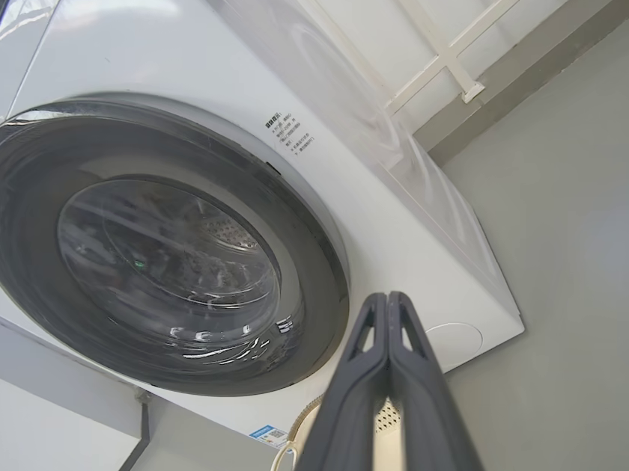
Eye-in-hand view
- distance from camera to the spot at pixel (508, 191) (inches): 29.0
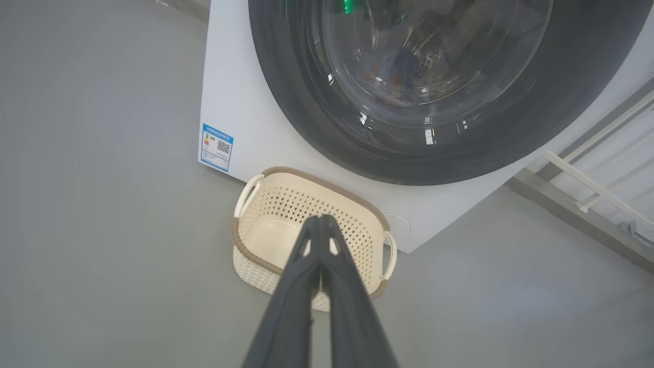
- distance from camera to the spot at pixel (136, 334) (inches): 12.0
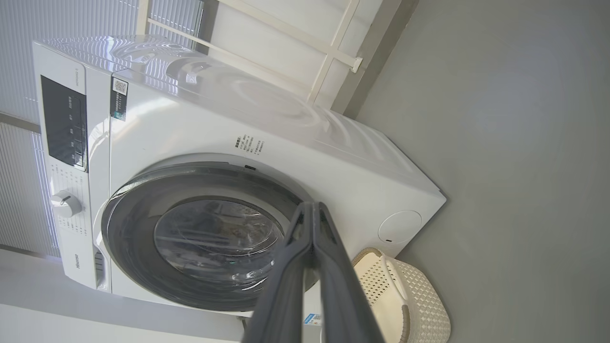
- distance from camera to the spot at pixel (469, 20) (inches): 23.8
